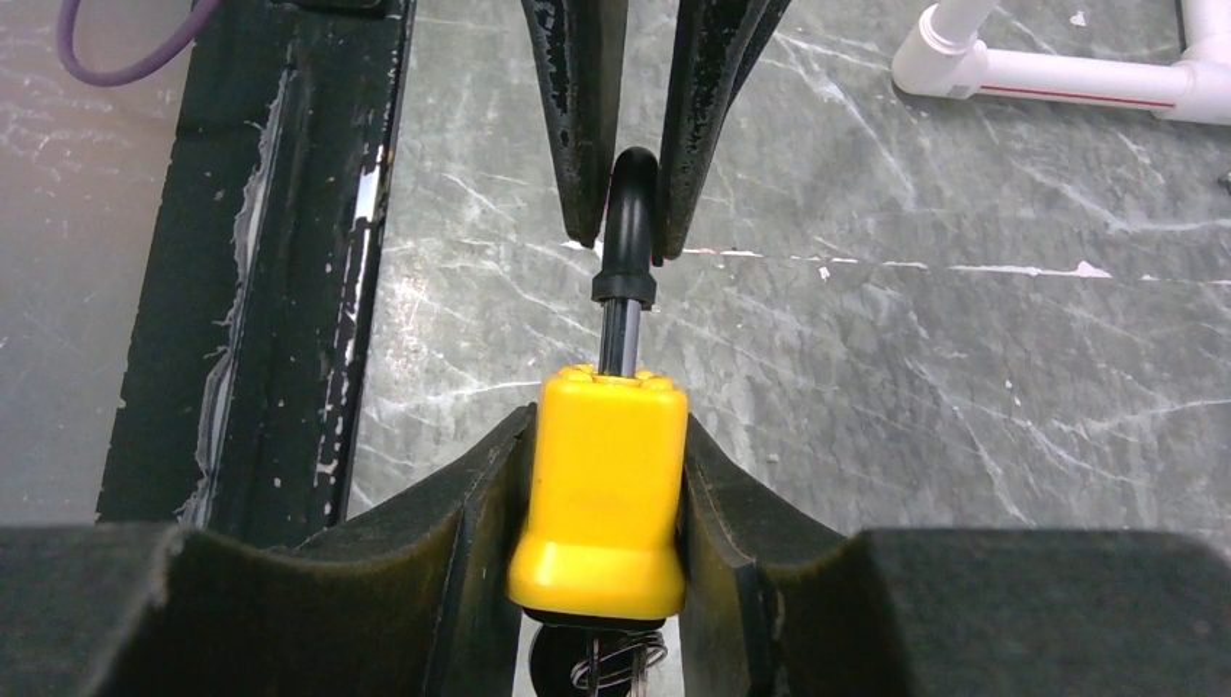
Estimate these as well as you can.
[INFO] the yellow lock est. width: 2.2 centimeters.
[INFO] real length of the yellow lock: 3.5 centimeters.
